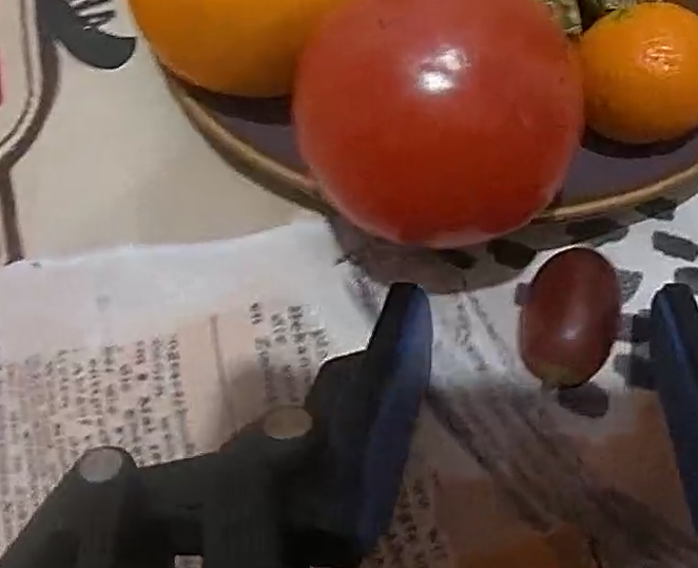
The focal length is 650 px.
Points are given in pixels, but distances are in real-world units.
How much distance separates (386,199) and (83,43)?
0.370ft

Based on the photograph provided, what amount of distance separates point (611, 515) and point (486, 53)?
8.8cm

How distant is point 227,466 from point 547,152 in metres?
0.066

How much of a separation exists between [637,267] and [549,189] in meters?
0.042

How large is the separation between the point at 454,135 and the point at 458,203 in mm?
11

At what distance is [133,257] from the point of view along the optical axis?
5.58 inches

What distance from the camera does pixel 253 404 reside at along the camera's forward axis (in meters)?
0.128

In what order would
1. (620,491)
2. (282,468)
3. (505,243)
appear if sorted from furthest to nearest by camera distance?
1. (505,243)
2. (620,491)
3. (282,468)

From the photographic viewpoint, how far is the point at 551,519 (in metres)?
0.114

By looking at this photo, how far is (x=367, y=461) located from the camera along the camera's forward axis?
85 mm

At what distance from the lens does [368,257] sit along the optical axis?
136mm

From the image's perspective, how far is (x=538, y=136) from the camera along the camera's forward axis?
0.093 m

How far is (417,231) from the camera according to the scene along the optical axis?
4.01 inches

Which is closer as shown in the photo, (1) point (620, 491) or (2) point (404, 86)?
(2) point (404, 86)

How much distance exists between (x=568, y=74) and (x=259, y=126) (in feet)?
0.231

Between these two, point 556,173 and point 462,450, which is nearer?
point 556,173

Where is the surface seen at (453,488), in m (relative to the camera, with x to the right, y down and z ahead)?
(0.018, 0.039, 0.118)

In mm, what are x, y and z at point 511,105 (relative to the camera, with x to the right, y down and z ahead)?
(23, -26, 89)

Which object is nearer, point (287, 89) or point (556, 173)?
point (556, 173)

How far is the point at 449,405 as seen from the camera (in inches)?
4.86

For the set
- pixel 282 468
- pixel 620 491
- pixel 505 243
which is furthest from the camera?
pixel 505 243

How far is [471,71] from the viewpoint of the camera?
0.088 metres

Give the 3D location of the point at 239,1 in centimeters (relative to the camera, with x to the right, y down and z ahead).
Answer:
(-2.3, -5.2, 11.6)
